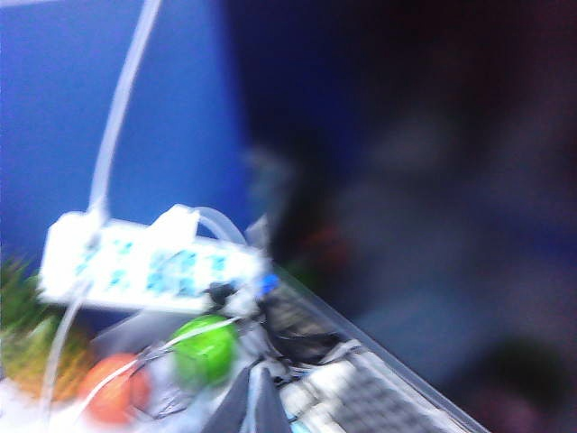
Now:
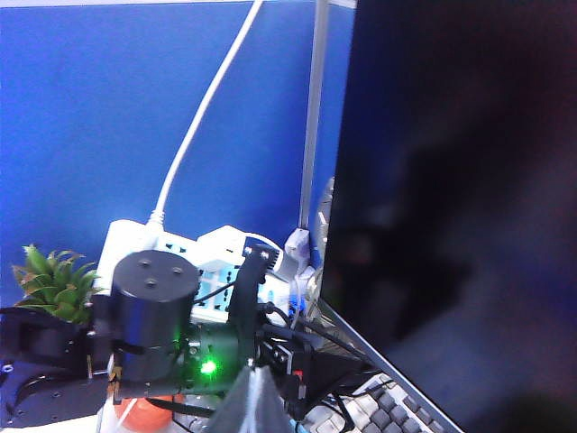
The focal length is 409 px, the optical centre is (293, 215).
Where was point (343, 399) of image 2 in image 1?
[310, 368]
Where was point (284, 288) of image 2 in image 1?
[251, 266]
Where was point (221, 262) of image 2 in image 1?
[170, 243]
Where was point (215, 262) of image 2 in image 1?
[164, 245]
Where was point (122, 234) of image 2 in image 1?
[65, 232]
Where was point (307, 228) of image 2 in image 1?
hidden
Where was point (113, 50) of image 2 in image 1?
[19, 39]
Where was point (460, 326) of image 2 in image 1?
[375, 253]
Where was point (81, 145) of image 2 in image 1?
[5, 141]
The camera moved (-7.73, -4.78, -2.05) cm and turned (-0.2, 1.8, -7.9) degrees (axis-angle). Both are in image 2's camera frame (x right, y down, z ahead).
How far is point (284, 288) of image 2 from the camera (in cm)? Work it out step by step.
Match in image 1: (251, 266)
Lens distortion: small
Without the rotation = (251, 266) rotated by (0.2, -1.8, 7.9) degrees = (231, 258)
Parallax in x = 231 - 284 = -53 px
Pixels from centre = 231 - 293 = -62 px
Depth = (focal length * move right - pixels from centre * move ahead) / parallax = (409 * (-7.73) - (-62) * (-2.05)) / (-53) = (-3161.57 - 127.1) / (-53) = -3288.67 / (-53) = 62.1 cm
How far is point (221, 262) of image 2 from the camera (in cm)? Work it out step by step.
Match in image 1: (170, 243)
Lens distortion: small
Without the rotation = (170, 243) rotated by (0.2, -1.8, 7.9) degrees = (153, 224)
Parallax in x = 153 - 221 = -68 px
Pixels from centre = 153 - 293 = -140 px
Depth = (focal length * move right - pixels from centre * move ahead) / parallax = (409 * (-7.73) - (-140) * (-2.05)) / (-68) = (-3161.57 - 287) / (-68) = -3448.57 / (-68) = 50.7 cm
